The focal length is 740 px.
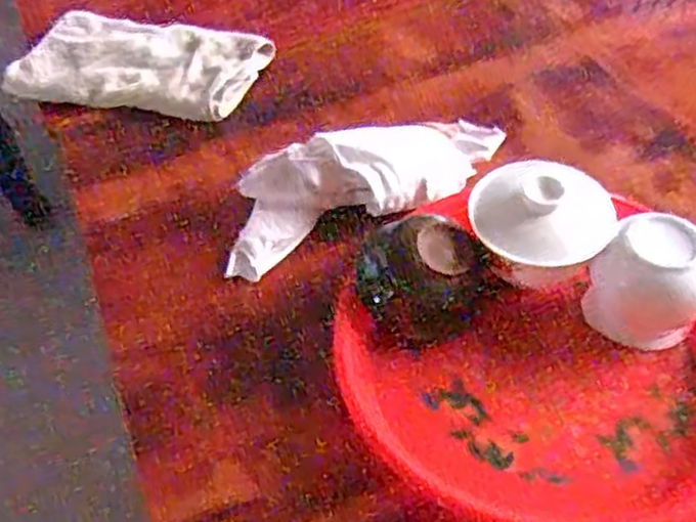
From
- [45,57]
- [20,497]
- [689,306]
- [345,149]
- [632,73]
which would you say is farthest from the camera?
[20,497]

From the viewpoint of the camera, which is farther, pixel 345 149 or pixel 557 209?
pixel 345 149

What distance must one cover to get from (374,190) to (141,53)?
30.5 centimetres

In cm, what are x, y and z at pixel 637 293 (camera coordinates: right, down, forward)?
(17.1, 1.9, 44.0)

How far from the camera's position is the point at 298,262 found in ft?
1.75

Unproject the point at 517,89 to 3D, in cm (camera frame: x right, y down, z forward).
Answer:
(14.6, -14.8, 64.1)

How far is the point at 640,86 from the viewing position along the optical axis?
64.0cm

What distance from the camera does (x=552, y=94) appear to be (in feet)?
2.08

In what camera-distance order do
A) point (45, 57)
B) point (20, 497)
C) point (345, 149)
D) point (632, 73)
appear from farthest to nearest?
point (20, 497)
point (45, 57)
point (632, 73)
point (345, 149)

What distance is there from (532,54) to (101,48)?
16.11 inches

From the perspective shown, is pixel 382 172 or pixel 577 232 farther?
pixel 382 172

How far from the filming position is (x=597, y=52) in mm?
675

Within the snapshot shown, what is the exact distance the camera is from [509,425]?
441 mm

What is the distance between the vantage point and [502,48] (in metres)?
0.69

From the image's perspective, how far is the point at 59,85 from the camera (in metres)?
0.70

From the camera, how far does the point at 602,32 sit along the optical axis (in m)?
0.70

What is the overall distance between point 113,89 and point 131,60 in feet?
0.13

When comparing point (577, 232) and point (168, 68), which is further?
point (168, 68)

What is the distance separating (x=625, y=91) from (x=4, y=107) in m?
0.59

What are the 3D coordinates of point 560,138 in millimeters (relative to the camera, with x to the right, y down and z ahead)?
(169, -97, 591)

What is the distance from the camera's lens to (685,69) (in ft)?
2.15

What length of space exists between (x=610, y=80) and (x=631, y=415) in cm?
32.7

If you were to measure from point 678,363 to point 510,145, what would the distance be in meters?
0.21
